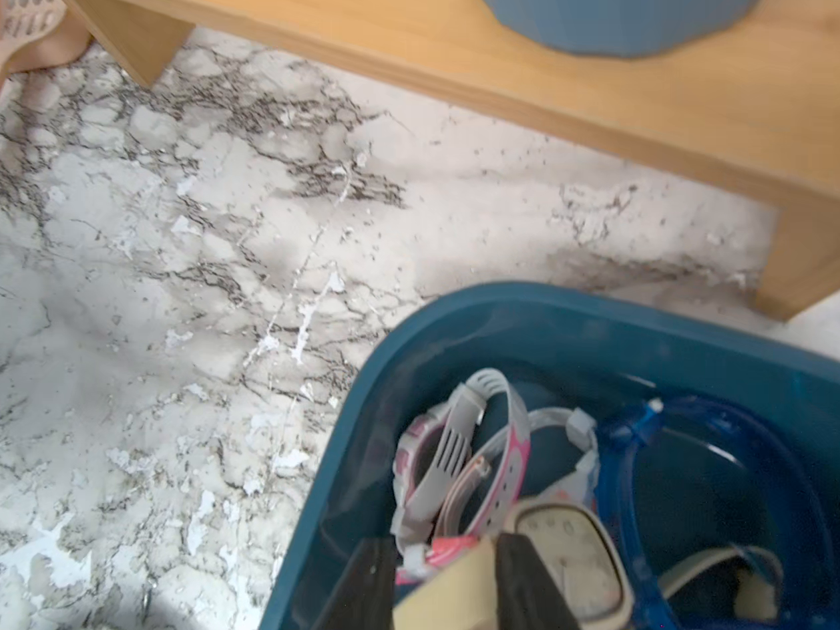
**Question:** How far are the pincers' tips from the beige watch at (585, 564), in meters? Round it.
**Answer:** 0.06 meters

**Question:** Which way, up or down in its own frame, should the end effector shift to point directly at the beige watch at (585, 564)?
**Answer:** down

